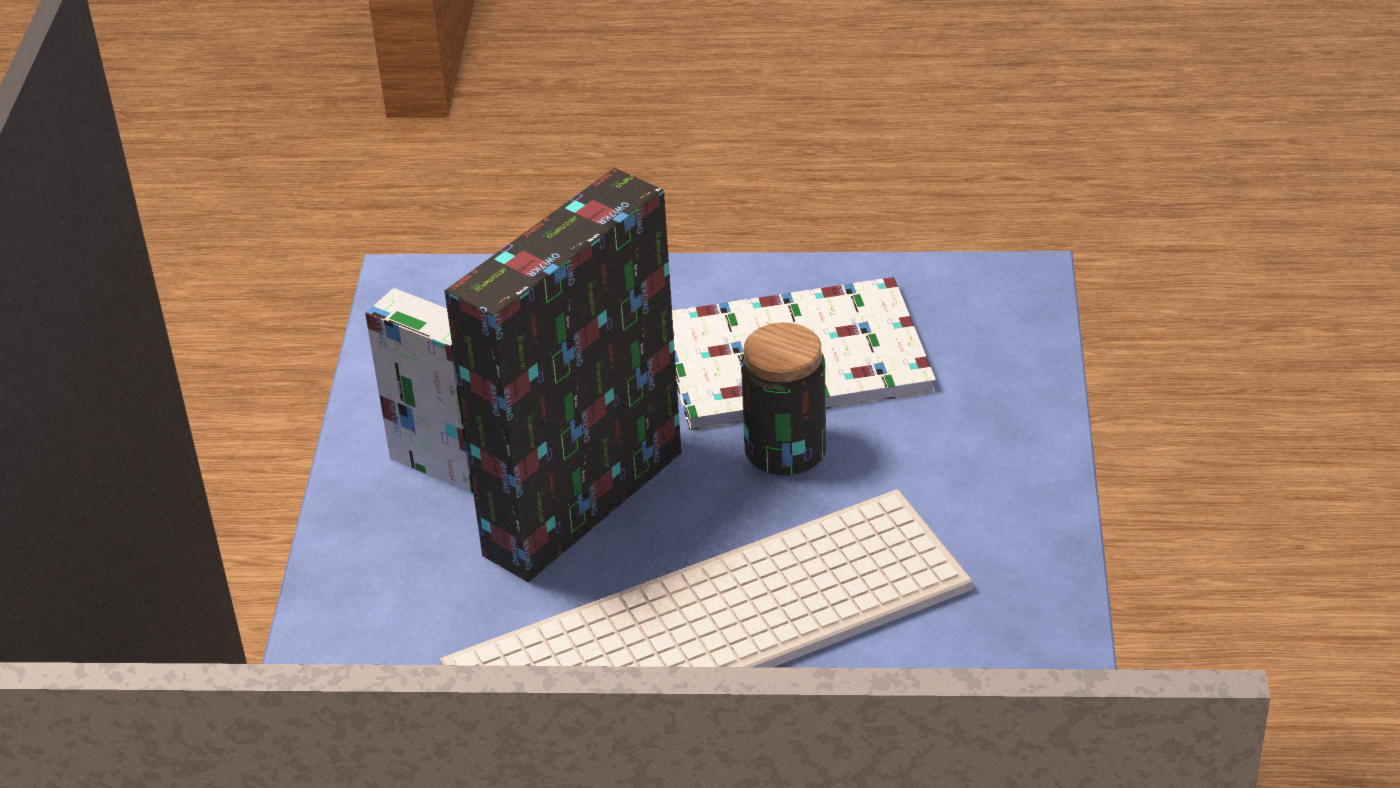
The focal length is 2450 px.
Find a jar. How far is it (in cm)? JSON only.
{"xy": [784, 398], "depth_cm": 212.9}
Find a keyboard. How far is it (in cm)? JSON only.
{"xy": [753, 599], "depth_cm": 206.1}
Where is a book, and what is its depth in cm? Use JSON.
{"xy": [847, 330], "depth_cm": 232.4}
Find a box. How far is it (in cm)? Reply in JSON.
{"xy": [567, 371], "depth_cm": 202.6}
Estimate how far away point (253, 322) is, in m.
3.81
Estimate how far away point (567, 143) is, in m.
4.14
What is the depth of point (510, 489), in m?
2.04
